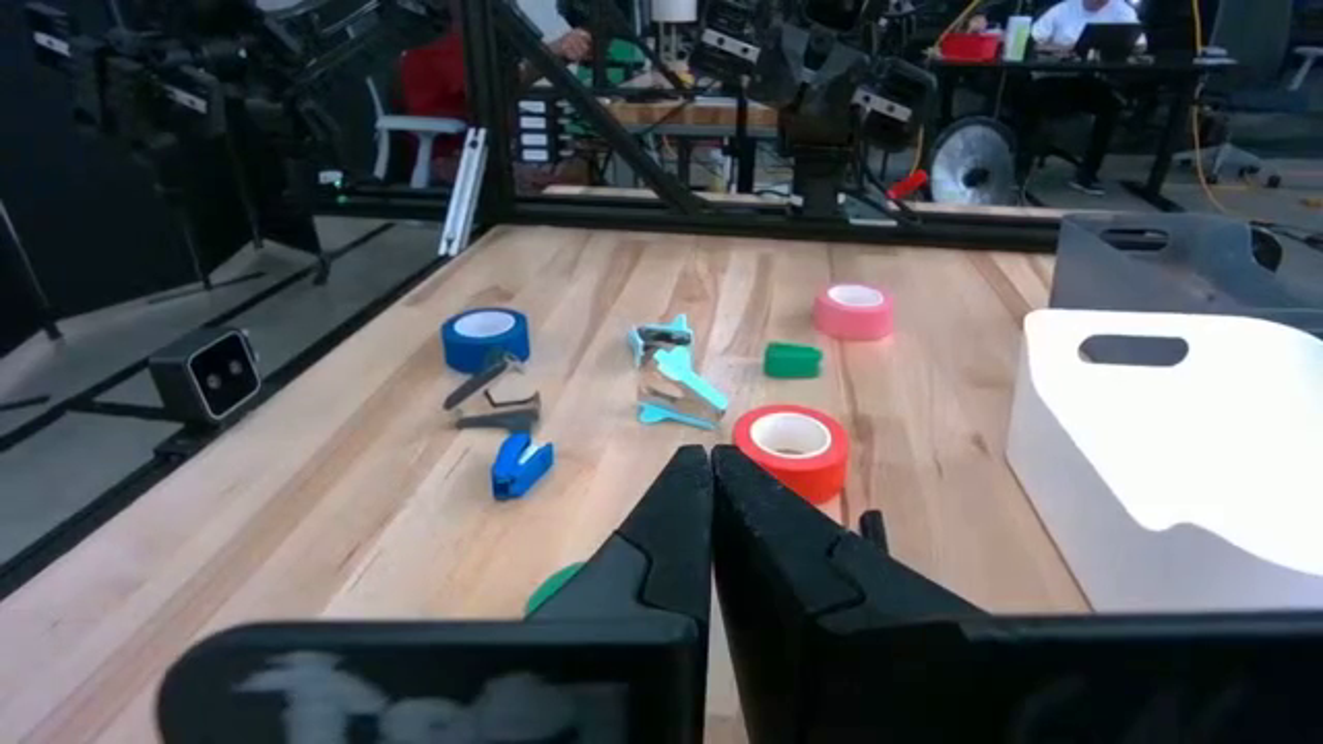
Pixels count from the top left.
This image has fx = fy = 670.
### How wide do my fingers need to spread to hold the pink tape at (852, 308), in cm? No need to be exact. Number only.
6

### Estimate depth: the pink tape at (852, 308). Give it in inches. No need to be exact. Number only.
20

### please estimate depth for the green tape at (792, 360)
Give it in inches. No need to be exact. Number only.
18

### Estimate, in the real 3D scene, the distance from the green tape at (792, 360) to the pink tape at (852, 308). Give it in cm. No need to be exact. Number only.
8

